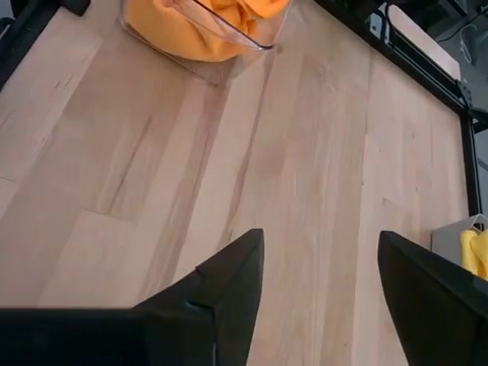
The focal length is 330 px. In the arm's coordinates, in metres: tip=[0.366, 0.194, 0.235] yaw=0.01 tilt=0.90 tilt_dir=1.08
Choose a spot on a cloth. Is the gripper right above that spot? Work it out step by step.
Cloth: at (185, 40)
Spot straight below the gripper: (166, 294)
Gap right in the picture ≈ -0.028 m, ignoring height (the point only appears right of the landing spot because of the viewpoint)
Gap up in the picture ≈ 0.246 m
Picture right, in the arm's axes = (cos(yaw), sin(yaw)) = (cos(0.01), sin(0.01)) = (1.000, 0.010)
Picture up, in the arm's axes = (-sin(yaw), cos(yaw)) = (-0.010, 1.000)
Move = gap right × picture right + gap up × picture up = -0.028 × (1.000, 0.010) + 0.246 × (-0.010, 1.000) = (-0.030, 0.246) m
Target = tip + move = (0.366, 0.194) + (-0.030, 0.246) = (0.336, 0.440) m
Distance to move = √((-0.030)² + 0.246²) = 0.248 m
Lined up (within 0.02 m)? 0.248 ≥ 0.02, so no
